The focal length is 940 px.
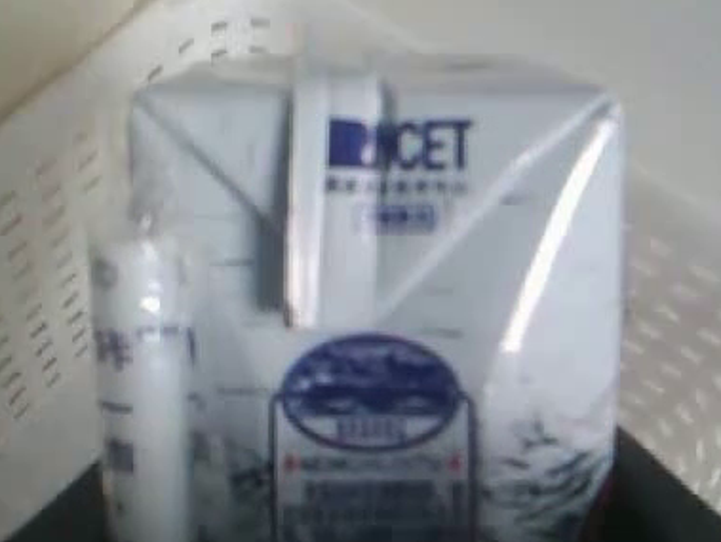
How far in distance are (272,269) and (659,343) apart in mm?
137

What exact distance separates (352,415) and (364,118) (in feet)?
0.08

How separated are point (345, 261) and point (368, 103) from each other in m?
0.01

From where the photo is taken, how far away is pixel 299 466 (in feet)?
0.26

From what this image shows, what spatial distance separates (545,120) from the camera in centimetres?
7.7

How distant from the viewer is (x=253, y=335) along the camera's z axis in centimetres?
7.9

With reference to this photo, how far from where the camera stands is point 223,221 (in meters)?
0.08

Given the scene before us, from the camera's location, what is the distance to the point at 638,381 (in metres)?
0.21

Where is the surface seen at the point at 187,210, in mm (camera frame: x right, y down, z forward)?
(-14, -5, 78)

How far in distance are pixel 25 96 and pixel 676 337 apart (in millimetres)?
133

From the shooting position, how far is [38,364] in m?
0.21

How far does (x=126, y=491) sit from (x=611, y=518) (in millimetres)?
45

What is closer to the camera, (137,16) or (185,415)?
(185,415)

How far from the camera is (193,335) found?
0.08m

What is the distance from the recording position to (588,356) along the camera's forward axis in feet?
0.27

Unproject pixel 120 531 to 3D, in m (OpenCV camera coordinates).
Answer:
(-0.021, 0.023, 0.083)

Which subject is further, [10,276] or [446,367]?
[10,276]

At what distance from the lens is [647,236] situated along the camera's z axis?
0.18 metres

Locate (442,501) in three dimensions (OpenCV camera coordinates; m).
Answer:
(0.007, 0.020, 0.081)

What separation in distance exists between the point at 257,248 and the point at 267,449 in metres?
0.02
